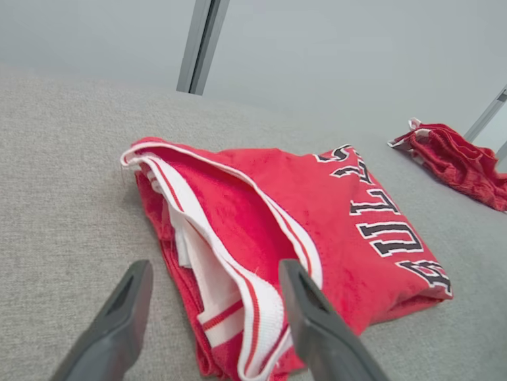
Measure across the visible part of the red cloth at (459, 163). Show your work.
Real size ≈ 6.7 cm
Edge pixels: (448, 185), (470, 143)
Size in pixels = √((470 − 448)² + (185 − 143)²) = 47 px
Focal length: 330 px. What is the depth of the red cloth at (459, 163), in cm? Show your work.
Distance from the camera = focal length × real size ÷ size in pixels = 330 × 6.7 ÷ 47 = 47.0 cm
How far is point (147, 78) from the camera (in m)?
0.653
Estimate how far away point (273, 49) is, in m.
0.711
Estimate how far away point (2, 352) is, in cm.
13.1
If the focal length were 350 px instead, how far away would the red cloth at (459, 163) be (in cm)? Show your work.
Distance from the camera = focal length × real size ÷ size in pixels = 350 × 6.7 ÷ 47 = 49.9 cm
